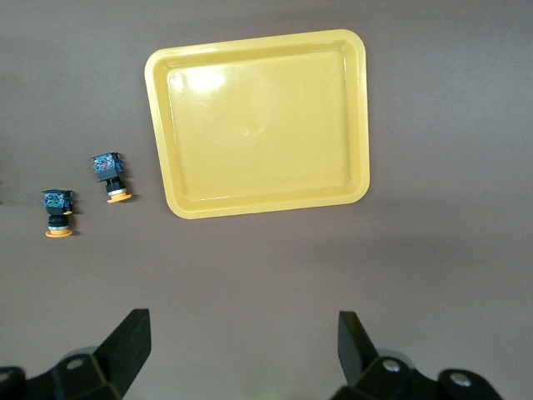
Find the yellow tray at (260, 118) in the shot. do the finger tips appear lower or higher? lower
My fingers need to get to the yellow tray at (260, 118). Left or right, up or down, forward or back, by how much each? 1 mm right, 151 mm up and 380 mm forward
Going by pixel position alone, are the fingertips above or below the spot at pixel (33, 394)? above
